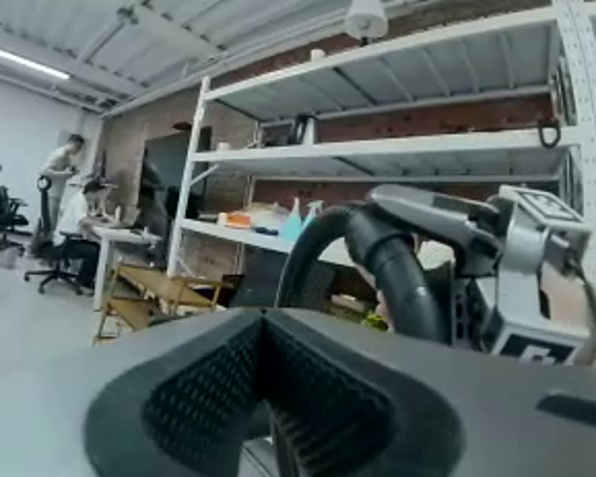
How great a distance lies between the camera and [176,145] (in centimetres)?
252.4

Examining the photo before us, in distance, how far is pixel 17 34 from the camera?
2545mm

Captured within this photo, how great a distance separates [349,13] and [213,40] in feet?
7.41

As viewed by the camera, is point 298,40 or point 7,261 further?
point 7,261

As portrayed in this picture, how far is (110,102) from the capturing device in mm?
4407

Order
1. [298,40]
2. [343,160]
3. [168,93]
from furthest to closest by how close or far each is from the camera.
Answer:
[168,93] > [298,40] > [343,160]

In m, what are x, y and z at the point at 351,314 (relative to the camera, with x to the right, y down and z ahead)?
(0.268, 0.385, 1.606)

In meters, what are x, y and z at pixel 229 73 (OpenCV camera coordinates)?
(-0.722, -1.767, 2.978)

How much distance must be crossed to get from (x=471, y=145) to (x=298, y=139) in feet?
2.85

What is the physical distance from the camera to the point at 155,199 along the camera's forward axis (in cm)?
287.5

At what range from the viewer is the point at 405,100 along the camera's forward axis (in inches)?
65.90

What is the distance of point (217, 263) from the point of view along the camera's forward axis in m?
2.71

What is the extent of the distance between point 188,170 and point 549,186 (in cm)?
202.5

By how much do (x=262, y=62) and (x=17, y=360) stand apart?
3.09 metres

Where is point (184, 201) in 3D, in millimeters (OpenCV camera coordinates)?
(-738, -224, 1946)

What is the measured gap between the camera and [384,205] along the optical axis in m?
0.25

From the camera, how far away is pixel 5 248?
9.436 feet

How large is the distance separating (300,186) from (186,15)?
6.867 feet

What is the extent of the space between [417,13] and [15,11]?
425.1 centimetres

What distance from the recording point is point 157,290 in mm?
1509

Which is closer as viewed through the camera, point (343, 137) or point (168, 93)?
point (343, 137)

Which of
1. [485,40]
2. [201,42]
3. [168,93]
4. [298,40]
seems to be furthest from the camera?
[168,93]

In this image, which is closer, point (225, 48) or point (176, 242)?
point (176, 242)
